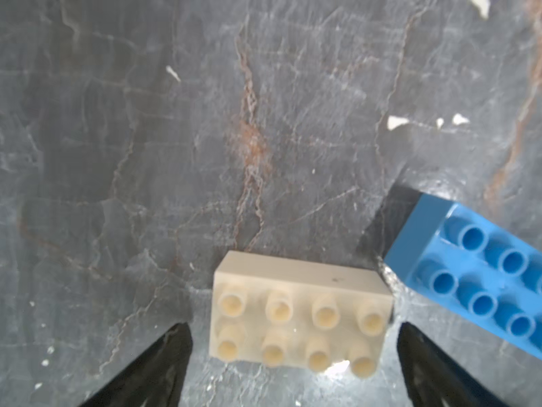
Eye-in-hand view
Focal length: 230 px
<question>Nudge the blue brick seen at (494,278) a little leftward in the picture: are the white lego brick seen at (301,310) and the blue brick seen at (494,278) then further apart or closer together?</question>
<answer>Closer together</answer>
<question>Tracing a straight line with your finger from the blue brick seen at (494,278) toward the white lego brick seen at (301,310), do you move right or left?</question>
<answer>Left</answer>
